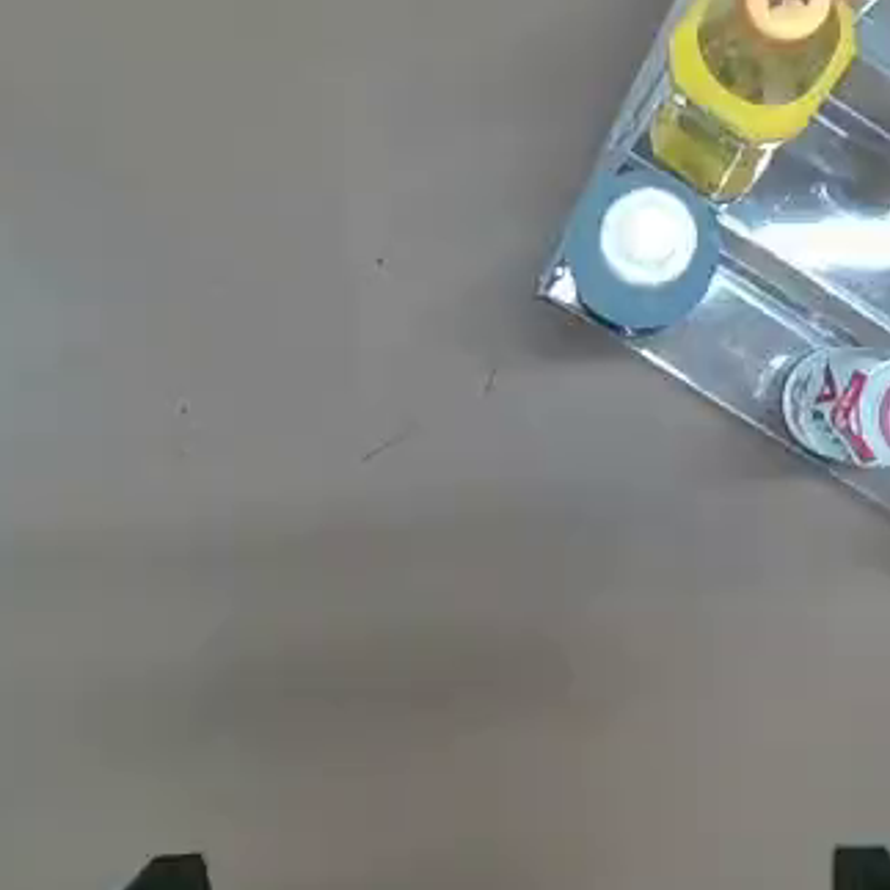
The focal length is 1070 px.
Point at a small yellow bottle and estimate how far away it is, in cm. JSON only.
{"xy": [761, 45], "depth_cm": 35.0}
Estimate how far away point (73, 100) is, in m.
0.640
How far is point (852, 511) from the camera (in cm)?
67.0
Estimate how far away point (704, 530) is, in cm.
67.1
